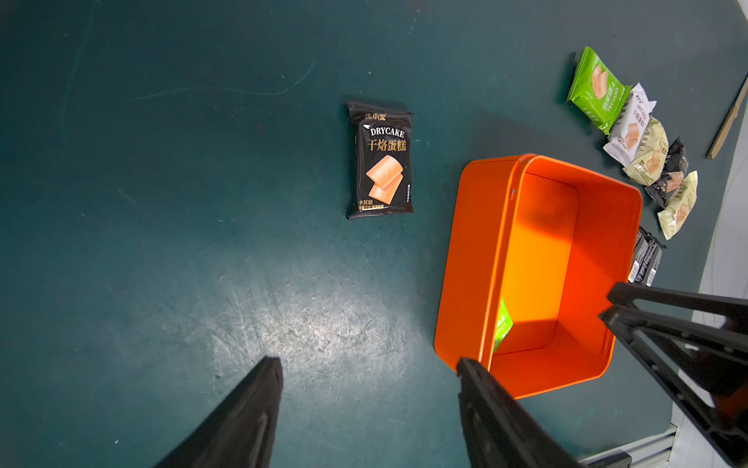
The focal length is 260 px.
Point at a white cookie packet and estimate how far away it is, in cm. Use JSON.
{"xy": [627, 132], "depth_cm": 31.0}
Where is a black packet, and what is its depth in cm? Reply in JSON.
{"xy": [383, 125], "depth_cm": 18.1}
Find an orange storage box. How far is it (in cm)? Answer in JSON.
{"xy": [546, 223], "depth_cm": 28.4}
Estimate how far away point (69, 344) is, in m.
0.141
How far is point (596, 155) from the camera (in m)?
0.310
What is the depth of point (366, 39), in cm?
18.5
